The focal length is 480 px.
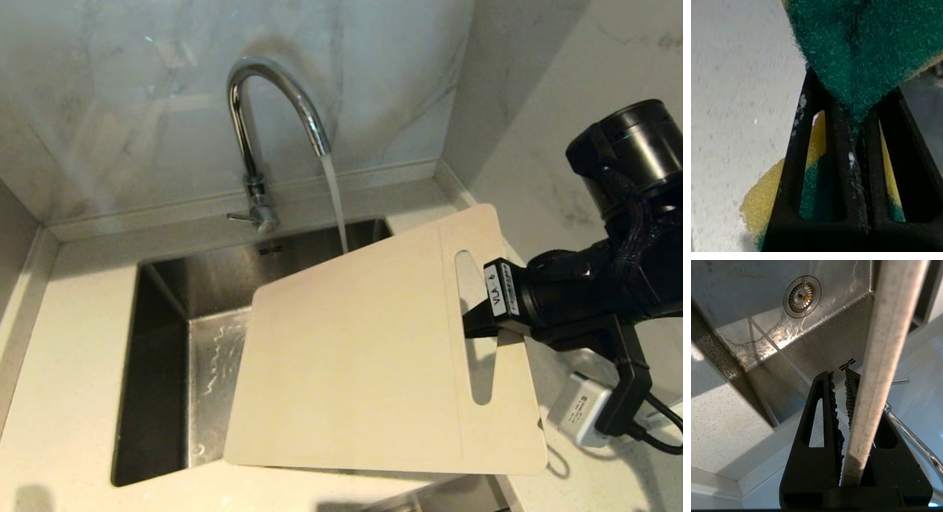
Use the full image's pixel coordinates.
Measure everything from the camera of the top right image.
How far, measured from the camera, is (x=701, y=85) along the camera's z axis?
43.7cm

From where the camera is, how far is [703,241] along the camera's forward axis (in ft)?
1.233

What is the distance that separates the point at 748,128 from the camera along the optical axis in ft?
1.367

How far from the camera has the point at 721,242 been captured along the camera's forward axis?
1.227 ft
